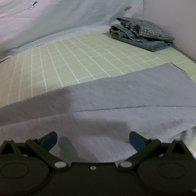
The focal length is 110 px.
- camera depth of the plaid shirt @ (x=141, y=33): 421 mm.
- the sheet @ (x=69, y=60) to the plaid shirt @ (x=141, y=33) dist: 349 mm.
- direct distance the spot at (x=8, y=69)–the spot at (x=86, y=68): 348 mm.
